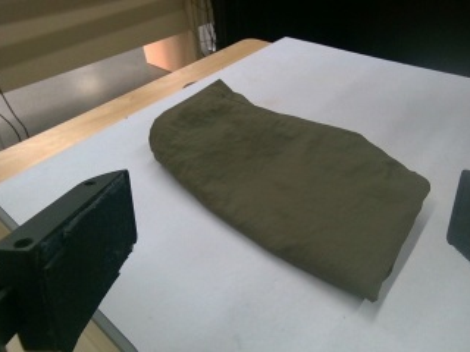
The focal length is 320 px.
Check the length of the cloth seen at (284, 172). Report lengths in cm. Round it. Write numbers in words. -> Twenty-seven centimetres.
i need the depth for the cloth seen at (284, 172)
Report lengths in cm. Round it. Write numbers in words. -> Thirty-one centimetres.
